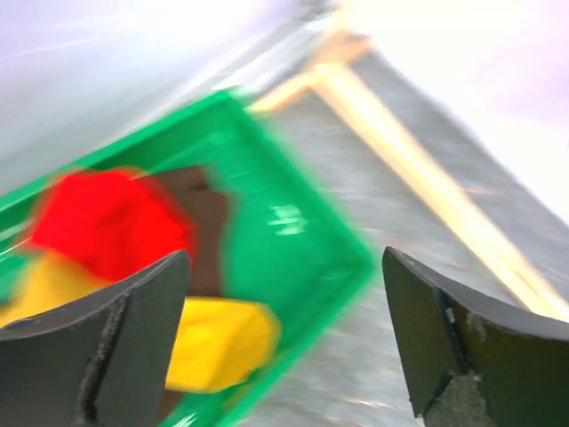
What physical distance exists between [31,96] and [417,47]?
51.0 cm

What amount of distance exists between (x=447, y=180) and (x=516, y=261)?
0.469 feet

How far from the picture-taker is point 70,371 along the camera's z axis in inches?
2.73

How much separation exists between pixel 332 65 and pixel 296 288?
328mm

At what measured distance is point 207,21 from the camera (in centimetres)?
40.6

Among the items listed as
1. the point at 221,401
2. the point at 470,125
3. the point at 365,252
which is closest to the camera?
the point at 221,401

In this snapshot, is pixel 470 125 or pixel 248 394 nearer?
pixel 248 394

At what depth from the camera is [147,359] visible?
0.347 feet

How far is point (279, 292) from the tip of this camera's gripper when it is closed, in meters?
0.224

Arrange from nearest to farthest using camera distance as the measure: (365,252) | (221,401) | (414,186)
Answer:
(221,401), (365,252), (414,186)

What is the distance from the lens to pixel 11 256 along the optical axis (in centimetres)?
29.9

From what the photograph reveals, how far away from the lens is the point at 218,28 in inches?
16.95

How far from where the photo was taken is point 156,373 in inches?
4.41

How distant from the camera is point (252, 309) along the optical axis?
1.117 feet

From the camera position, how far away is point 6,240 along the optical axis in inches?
11.54

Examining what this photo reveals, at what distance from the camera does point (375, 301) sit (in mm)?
404

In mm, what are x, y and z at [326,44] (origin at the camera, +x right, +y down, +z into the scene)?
(53, -246, 498)

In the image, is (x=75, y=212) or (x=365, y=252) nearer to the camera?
(x=75, y=212)

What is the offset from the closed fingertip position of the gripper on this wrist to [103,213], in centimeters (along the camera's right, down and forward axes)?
(-13.6, -2.0, 10.6)

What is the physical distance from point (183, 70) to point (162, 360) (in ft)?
1.281

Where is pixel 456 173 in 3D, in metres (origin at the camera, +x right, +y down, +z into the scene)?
(0.251, -0.062, 0.521)

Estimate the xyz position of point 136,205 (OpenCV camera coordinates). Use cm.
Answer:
(-12.4, -0.7, 28.1)

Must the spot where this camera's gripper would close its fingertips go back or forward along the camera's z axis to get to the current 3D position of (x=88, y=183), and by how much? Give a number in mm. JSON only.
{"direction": "forward", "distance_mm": 111}

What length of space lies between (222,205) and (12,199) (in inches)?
6.85

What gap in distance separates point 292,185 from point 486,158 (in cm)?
37.7

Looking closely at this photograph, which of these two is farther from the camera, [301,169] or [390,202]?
[390,202]

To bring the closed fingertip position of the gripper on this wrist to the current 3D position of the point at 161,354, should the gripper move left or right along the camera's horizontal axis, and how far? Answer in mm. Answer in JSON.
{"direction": "left", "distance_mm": 42}
